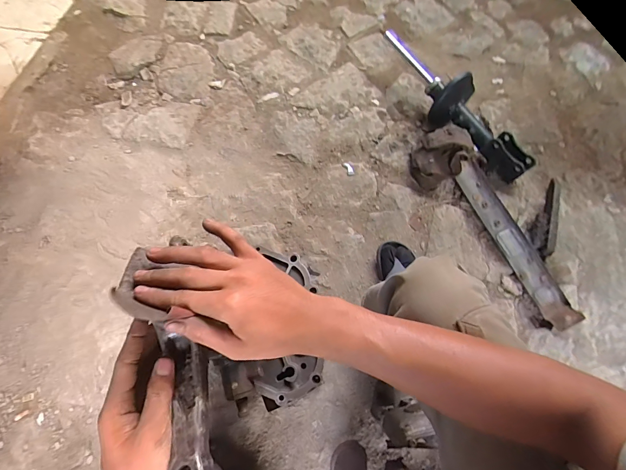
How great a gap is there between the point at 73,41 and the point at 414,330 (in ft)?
4.78

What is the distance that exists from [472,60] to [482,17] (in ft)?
0.55

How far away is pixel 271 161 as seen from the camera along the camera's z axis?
98.6 cm

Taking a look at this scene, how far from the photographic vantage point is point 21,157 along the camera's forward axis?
0.95m

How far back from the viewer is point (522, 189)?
0.90 metres

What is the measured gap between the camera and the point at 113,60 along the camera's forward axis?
3.660ft

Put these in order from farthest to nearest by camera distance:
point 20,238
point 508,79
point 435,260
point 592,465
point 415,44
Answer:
point 415,44 > point 508,79 > point 20,238 > point 435,260 > point 592,465

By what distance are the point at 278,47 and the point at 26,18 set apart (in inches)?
36.46

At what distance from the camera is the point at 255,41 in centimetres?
113.4

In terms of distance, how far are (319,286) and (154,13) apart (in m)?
1.15

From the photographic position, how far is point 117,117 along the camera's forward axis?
39.90 inches

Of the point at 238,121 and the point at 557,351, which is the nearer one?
the point at 557,351

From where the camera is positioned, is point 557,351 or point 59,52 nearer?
point 557,351

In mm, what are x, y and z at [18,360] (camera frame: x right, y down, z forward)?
(-705, 301, 786)

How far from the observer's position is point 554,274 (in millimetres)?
818

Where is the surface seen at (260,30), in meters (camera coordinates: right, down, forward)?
(-0.185, -0.719, 1.151)

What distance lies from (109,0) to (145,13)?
139 millimetres

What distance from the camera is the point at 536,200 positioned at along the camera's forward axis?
2.896 feet

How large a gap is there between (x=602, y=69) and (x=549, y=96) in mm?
188

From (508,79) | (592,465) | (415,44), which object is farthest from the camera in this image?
(415,44)

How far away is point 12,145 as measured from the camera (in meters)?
0.97

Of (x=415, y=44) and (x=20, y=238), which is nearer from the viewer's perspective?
(x=20, y=238)

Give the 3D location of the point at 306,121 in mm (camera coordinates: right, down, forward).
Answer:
(-21, -349, 1010)
